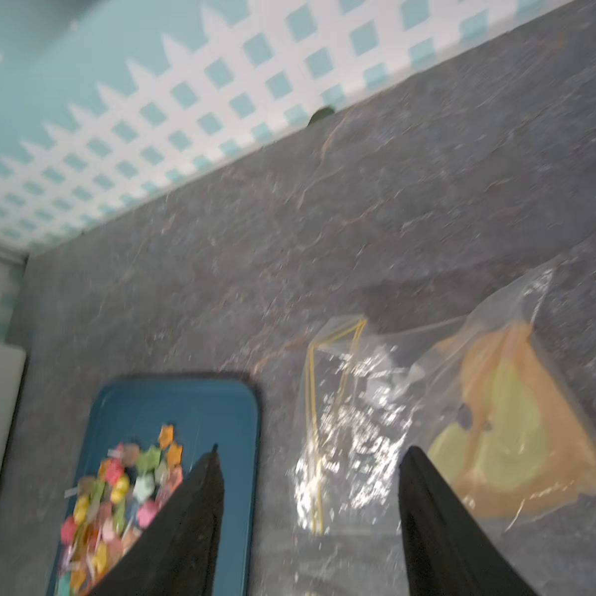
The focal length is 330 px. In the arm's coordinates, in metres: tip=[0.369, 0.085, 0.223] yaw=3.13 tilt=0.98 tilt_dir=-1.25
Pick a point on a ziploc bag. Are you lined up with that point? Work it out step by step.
Ziploc bag: pixel (455, 388)
Spot straight below the gripper: (425, 465)
Gap right in the picture: about 0.032 m
Gap up in the picture: about 0.055 m
Picture right, in the arm's axes = (cos(yaw), sin(yaw)) = (cos(3.13), sin(3.13)) = (-1.000, 0.012)
Picture up, in the arm's axes = (-sin(yaw), cos(yaw)) = (-0.012, -1.000)
Move = gap right * picture right + gap up * picture up = 0.032 * (-1.000, 0.012) + 0.055 * (-0.012, -1.000) = (-0.033, -0.055) m
Goal = tip + move = (0.369, 0.085) + (-0.033, -0.055) = (0.336, 0.030) m
Distance to move = sqrt((-0.033)^2 + (-0.055)^2) = 0.064 m
Lined up (within 0.02 m)? 0.064 >= 0.02, so no
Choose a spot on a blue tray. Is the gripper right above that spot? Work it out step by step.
Blue tray: pixel (210, 408)
Spot straight below the gripper: (425, 465)
Gap right in the picture: about -0.225 m
Gap up in the picture: about 0.052 m
Picture right, in the arm's axes = (cos(yaw), sin(yaw)) = (cos(3.13), sin(3.13)) = (-1.000, 0.012)
Picture up, in the arm's axes = (-sin(yaw), cos(yaw)) = (-0.012, -1.000)
Move = gap right * picture right + gap up * picture up = -0.225 * (-1.000, 0.012) + 0.052 * (-0.012, -1.000) = (0.224, -0.055) m
Goal = tip + move = (0.369, 0.085) + (0.224, -0.055) = (0.593, 0.030) m
Distance to move = sqrt(0.224^2 + (-0.055)^2) = 0.231 m
Lined up (within 0.02 m)? 0.231 >= 0.02, so no
